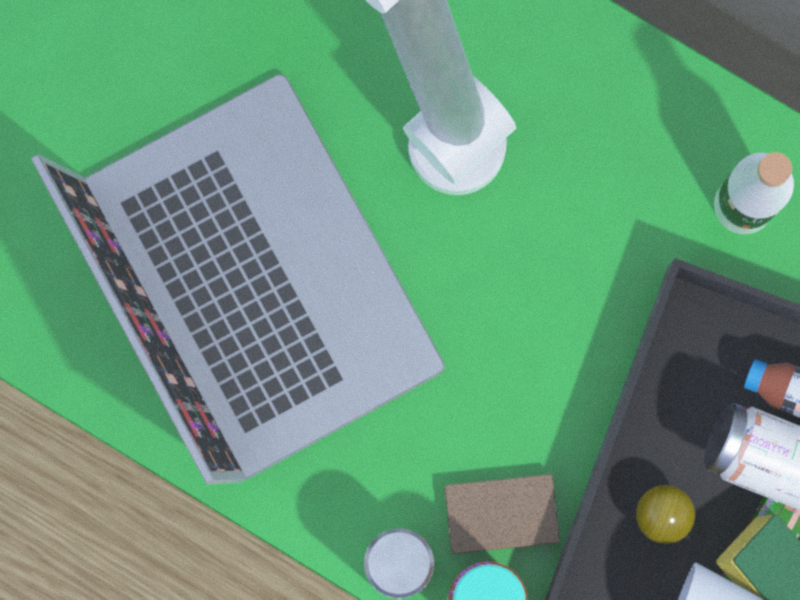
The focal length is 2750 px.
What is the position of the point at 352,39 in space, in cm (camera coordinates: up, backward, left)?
(26.4, -278.0, 4.8)

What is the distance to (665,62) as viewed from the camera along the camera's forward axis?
9.113 feet

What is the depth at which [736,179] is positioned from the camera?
2.614m

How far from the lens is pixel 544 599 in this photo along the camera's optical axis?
2.716 metres

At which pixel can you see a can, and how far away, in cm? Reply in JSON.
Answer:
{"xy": [399, 563], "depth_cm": 260.0}

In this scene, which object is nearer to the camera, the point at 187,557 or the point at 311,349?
the point at 311,349

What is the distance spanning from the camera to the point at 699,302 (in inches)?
108.19

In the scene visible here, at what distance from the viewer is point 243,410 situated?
2725 mm

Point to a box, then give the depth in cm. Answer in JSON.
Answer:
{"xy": [501, 514], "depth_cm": 270.2}

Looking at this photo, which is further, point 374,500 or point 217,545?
point 217,545

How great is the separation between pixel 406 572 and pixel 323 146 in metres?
0.448

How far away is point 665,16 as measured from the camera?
10.595 ft

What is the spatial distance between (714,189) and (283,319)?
1.485ft

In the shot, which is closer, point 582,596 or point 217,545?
point 582,596

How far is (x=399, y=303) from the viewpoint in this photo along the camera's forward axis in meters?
2.738

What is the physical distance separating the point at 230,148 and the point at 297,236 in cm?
11.2

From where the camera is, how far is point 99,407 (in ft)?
8.983

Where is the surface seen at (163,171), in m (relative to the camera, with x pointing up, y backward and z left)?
(0.129, -2.752, 0.237)

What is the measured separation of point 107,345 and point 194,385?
0.341 ft
